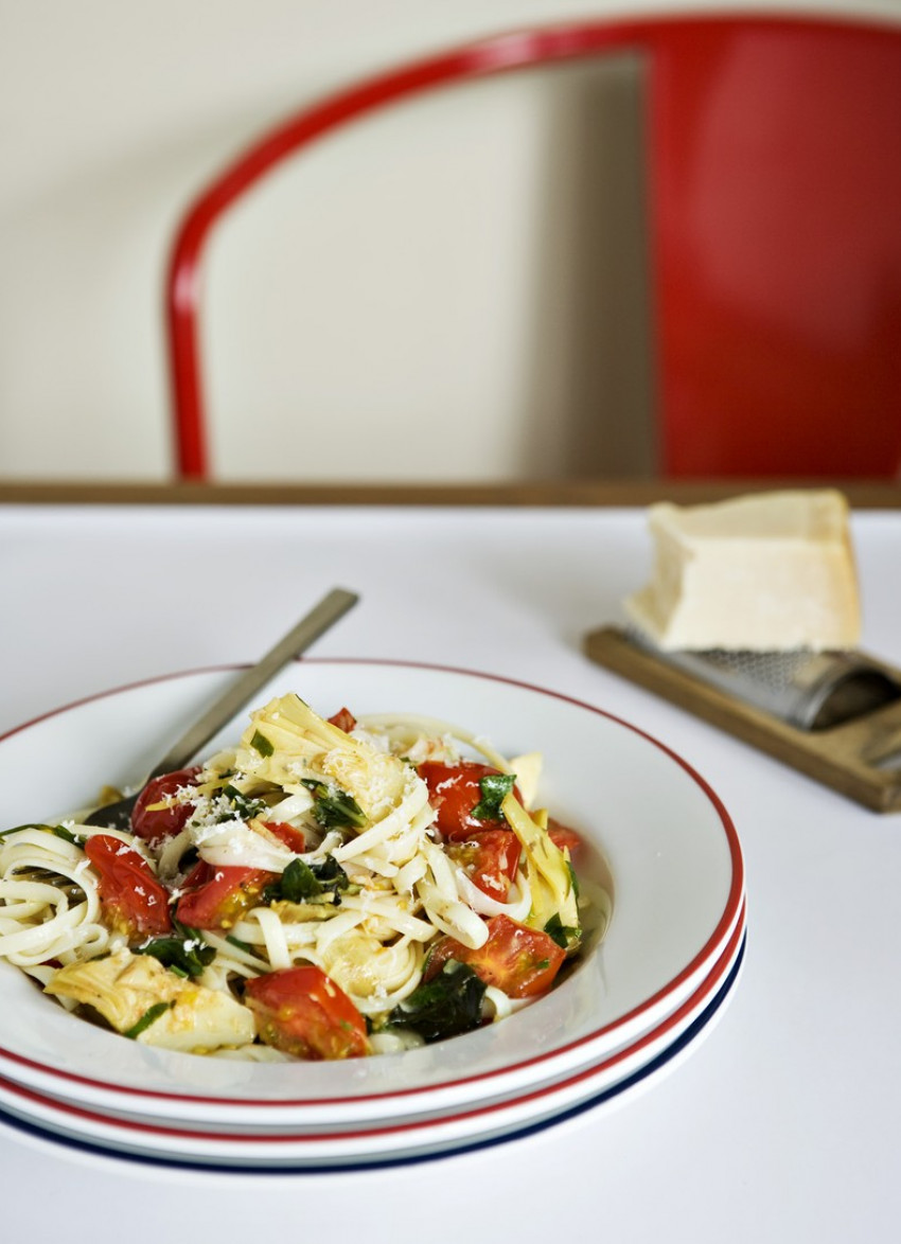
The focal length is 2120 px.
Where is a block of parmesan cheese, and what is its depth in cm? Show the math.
Pixel: (752, 573)
Edges: (624, 601), (853, 564)
Size in the image = √((853 - 624)² + (601 - 564)²) = 232 px
Actual size ≈ 9.4 cm
Distance from the camera = focal length · actual size / size in the image = 2120 · 9.4 / 232 = 85.9 cm
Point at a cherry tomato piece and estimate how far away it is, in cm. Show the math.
Pixel: (506, 958)
Edges: (429, 955), (563, 960)
Size in the image = √((563 - 429)² + (960 - 955)²) = 134 px
Actual size ≈ 3.9 cm
Distance from the camera = focal length · actual size / size in the image = 2120 · 3.9 / 134 = 61.7 cm
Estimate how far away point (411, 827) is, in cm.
65.1
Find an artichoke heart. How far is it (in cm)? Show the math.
Pixel: (147, 993)
Edges: (57, 973), (254, 1033)
Size in the image = √((254 - 57)² + (1033 - 973)²) = 206 px
Actual size ≈ 5.7 cm
Distance from the camera = focal length · actual size / size in the image = 2120 · 5.7 / 206 = 58.7 cm
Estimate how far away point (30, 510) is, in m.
1.07
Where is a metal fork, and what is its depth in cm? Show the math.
Pixel: (234, 699)
Edges: (87, 823), (351, 592)
Size in the image = √((351 - 87)² + (823 - 592)²) = 351 px
Actual size ≈ 12.7 cm
Distance from the camera = focal length · actual size / size in the image = 2120 · 12.7 / 351 = 76.7 cm
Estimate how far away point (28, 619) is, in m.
0.94
